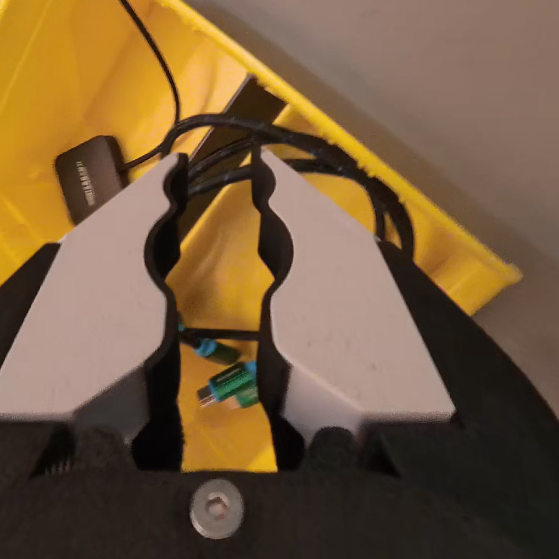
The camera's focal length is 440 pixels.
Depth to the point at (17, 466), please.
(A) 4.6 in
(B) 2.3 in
B

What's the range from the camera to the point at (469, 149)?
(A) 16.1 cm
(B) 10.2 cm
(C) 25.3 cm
C

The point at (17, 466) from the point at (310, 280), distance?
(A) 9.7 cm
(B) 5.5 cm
B

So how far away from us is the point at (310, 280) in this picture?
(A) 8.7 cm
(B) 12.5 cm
A

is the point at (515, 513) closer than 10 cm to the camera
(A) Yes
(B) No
A

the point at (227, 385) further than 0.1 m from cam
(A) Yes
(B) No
A

